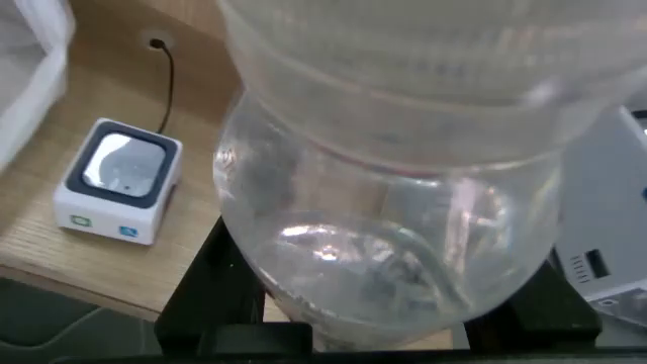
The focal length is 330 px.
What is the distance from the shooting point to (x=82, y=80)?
45.0 centimetres

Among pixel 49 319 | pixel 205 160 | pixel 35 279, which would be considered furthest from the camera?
pixel 49 319

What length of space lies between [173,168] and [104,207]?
0.075 metres

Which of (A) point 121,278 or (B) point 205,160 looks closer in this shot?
(A) point 121,278

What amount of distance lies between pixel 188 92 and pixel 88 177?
23.8 centimetres

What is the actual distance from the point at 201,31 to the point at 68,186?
41.5 centimetres

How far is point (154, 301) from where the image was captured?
1.125 ft

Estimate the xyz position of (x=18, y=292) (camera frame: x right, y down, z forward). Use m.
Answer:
(-0.791, 0.296, 0.848)

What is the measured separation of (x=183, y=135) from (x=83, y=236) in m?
0.181

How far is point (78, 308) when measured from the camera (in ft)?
2.890

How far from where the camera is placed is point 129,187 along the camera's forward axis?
0.332 metres

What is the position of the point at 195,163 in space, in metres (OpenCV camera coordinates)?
(-0.173, -0.023, 0.451)

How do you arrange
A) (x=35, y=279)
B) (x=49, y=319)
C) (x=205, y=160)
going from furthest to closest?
(x=49, y=319)
(x=205, y=160)
(x=35, y=279)

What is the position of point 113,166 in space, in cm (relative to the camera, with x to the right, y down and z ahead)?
(-21.4, -1.4, 33.6)

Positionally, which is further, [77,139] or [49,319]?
[49,319]

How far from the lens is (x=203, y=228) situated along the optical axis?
40.6cm

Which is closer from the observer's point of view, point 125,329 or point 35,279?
point 35,279

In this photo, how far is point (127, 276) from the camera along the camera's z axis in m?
0.345

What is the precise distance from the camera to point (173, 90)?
1.654ft

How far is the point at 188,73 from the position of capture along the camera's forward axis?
537 millimetres

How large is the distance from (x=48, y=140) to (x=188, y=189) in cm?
16.8

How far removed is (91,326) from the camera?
0.870 meters

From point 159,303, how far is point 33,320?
0.785 m
